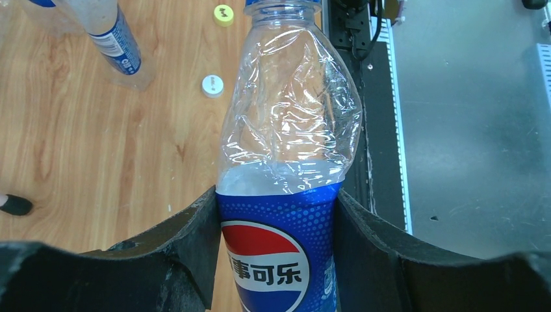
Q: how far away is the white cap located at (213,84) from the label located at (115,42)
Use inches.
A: 5.6
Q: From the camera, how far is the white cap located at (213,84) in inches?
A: 15.4
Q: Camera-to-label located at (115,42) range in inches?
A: 10.3
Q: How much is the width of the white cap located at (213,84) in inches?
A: 1.1
